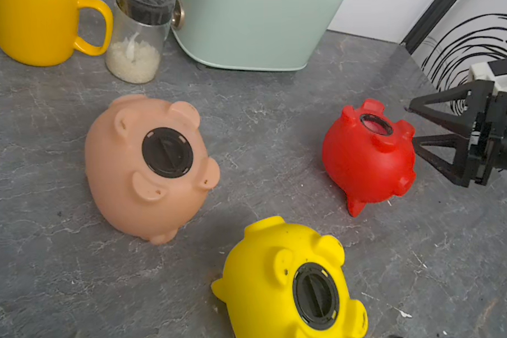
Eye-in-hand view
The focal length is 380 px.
gripper opening for the pink piggy bank located at (152, 172)	10.9 cm
the yellow piggy bank located at (283, 291) range from camera	27.5 cm
